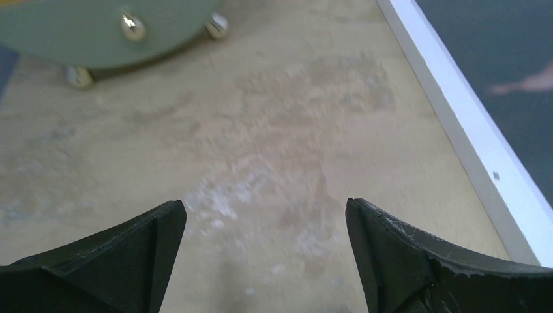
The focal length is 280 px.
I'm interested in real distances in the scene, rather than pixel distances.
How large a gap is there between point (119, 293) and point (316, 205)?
138 millimetres

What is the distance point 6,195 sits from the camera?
9.21 inches

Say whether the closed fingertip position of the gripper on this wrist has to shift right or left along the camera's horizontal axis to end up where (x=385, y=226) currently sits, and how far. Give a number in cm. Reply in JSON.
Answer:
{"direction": "right", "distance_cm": 4.8}

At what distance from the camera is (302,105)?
256 millimetres

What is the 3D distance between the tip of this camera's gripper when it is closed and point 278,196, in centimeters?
6.3

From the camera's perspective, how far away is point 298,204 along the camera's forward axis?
20.5 centimetres

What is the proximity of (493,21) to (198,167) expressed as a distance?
328 millimetres

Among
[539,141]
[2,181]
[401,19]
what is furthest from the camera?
[401,19]

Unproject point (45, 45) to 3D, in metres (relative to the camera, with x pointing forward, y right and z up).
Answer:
(0.233, -0.198, 0.096)

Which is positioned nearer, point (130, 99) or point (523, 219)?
point (523, 219)

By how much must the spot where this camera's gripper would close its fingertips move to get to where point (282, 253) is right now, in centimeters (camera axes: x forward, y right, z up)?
(4.0, 0.9, -3.8)

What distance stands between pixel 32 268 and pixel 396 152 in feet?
0.72

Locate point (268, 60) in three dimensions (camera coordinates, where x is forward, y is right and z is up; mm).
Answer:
(291, -13, 103)

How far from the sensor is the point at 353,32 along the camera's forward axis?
0.993 feet

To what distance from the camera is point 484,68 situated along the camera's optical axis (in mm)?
253

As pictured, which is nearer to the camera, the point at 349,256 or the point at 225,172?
the point at 349,256

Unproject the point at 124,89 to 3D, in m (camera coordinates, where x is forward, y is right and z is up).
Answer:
(0.288, -0.161, 0.073)

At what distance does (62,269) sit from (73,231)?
17.8cm

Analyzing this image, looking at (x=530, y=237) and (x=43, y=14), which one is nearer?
(x=530, y=237)

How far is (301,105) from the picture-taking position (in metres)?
0.26

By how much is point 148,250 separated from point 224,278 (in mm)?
85

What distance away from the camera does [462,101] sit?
22.1 centimetres

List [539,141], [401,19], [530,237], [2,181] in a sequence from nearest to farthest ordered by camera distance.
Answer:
[530,237] < [539,141] < [2,181] < [401,19]

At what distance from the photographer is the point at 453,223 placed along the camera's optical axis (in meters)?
0.19

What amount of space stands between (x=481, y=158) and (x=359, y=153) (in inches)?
3.25

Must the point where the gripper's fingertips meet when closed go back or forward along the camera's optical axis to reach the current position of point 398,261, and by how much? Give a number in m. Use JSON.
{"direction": "back", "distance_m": 0.054}

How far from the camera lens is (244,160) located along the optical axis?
230 mm
